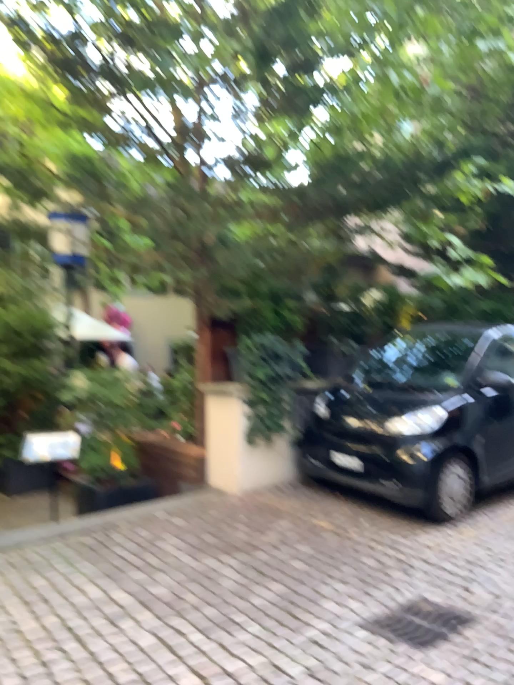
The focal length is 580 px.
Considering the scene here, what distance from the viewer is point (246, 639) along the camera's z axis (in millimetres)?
2715

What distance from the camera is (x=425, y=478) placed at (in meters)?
4.22

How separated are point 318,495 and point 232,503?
75cm

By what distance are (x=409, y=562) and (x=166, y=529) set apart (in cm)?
164

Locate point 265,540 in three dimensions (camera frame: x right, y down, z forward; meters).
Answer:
(0.06, 1.40, 3.93)

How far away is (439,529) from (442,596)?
3.07ft

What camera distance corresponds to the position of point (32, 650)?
2527 mm

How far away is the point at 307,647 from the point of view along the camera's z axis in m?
2.64

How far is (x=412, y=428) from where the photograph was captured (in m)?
4.37

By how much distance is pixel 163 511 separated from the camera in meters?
4.25

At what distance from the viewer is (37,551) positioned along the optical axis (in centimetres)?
376

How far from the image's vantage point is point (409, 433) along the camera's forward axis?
4.36m

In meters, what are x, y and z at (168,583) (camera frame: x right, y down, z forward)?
(-0.50, 1.43, 3.31)

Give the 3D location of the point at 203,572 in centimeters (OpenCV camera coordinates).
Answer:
(-32, 143, 347)

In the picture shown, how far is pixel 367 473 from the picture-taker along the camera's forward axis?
4.49 metres
